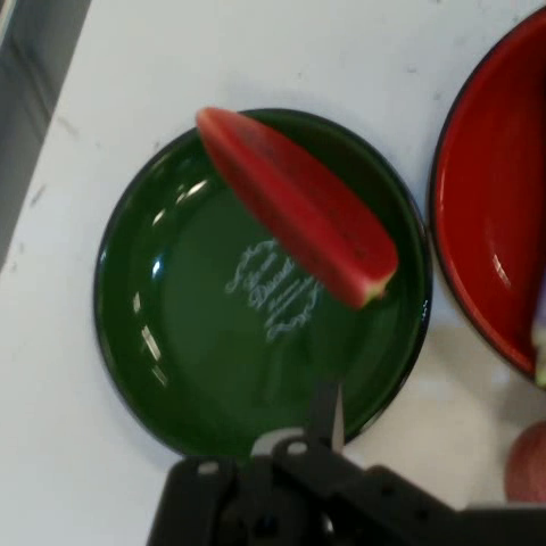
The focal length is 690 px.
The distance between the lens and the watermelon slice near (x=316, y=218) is 37.5 cm.
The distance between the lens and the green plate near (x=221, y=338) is 46.1 cm.
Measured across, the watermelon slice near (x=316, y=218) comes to 5.2 cm.
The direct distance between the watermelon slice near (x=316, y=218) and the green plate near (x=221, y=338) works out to 13.3 cm.
